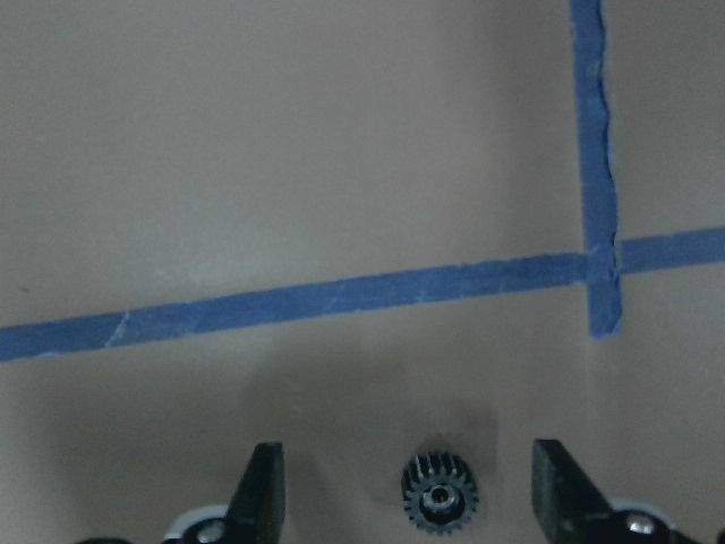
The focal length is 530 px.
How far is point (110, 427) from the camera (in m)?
0.157
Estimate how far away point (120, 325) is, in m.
0.152
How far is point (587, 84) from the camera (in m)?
0.143
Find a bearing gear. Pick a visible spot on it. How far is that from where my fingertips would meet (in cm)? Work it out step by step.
Where the fingertips would meet: at (406, 462), depth ≈ 16.0 cm
Bearing gear: at (438, 484), depth ≈ 15.3 cm
Forward = object depth - fingertip depth = 15.3 - 16.0 = -0.7 cm
Right of the fingertips ≈ 0.9 cm
Down from the fingertips ≈ 0.4 cm
Total distance = √(forward² + right² + down²) = √((-0.7)² + 0.9² + 0.4²) = 1.2 cm
